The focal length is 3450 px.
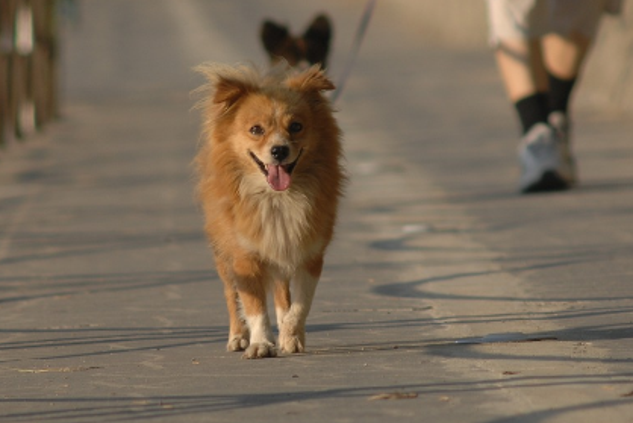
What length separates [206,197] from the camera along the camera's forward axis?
11.7 m

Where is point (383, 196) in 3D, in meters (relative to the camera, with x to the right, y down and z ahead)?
(0.35, -0.08, 17.99)

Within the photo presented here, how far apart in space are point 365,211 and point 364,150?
461cm

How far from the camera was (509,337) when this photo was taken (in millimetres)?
11105

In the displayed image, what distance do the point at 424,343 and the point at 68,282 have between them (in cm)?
299

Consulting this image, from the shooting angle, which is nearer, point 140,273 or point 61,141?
point 140,273

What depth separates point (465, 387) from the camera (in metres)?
9.77

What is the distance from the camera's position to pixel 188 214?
17.1 metres

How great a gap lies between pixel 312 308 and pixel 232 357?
1.48 m

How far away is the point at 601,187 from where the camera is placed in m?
17.9

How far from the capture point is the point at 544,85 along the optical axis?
18078 mm

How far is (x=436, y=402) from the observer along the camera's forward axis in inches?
371

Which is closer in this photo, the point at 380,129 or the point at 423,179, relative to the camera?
the point at 423,179

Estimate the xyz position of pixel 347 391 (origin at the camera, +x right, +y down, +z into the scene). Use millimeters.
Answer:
(88, 508, 9744)

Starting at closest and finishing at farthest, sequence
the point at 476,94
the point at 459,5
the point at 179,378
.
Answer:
the point at 179,378, the point at 476,94, the point at 459,5

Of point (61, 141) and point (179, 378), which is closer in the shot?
point (179, 378)

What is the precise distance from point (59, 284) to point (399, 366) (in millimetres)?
3564

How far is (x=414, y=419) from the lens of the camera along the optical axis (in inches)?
357

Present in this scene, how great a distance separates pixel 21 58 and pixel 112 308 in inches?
447

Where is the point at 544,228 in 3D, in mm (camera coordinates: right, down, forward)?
(1020, 74, 15455)

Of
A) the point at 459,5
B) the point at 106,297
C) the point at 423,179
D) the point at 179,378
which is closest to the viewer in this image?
the point at 179,378

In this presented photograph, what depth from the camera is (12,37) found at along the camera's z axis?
22.8 m

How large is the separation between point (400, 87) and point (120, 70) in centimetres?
528
